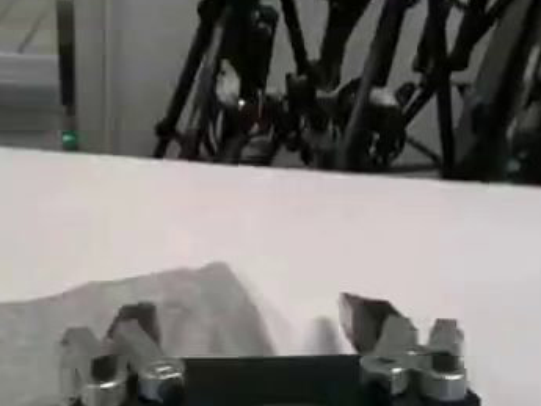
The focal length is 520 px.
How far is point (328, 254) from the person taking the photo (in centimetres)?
27.7

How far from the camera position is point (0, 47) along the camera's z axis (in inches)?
26.04

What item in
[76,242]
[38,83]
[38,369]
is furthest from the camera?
[38,83]

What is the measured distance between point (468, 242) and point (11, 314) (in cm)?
24.6

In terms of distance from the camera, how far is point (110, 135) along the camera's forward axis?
1225mm

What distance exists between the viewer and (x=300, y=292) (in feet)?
0.816

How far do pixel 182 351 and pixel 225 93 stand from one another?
2.029 feet

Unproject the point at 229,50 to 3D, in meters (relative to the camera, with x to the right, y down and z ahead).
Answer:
(-0.059, -0.216, 0.737)

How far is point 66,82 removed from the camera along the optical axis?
564 mm

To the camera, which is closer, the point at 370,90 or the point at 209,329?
the point at 209,329

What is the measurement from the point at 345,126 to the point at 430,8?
266 mm

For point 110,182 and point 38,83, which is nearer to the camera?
point 110,182

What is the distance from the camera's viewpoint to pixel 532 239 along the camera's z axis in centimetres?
32.7

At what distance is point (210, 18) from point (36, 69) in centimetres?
25.0

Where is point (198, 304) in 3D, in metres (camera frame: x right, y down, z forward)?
(-0.032, 0.045, 0.230)

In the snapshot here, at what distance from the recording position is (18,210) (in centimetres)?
26.6

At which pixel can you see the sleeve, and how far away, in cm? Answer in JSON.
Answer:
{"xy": [2, 358], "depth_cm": 18.8}

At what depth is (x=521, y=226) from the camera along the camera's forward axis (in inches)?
13.31
